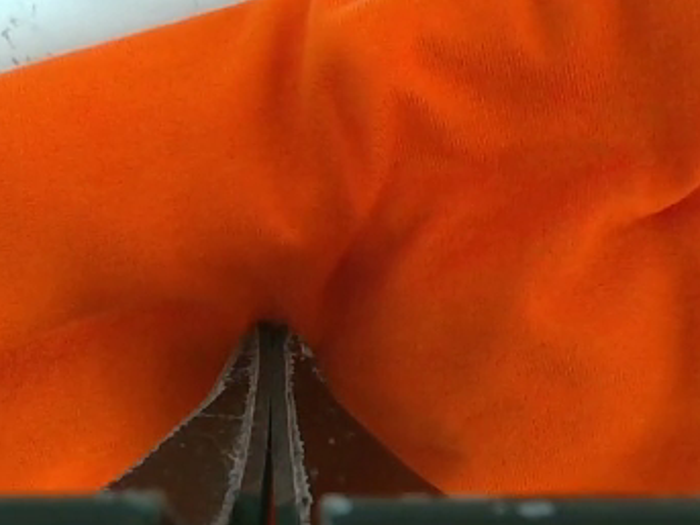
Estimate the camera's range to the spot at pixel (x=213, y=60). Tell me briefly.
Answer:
That's 135 millimeters.
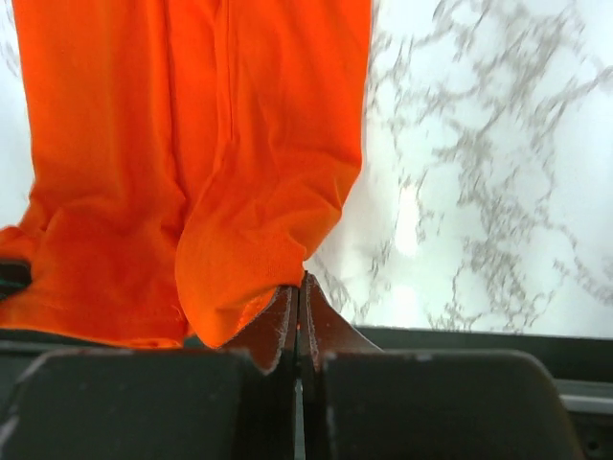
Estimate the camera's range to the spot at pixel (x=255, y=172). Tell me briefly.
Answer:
That's 220 millimeters.
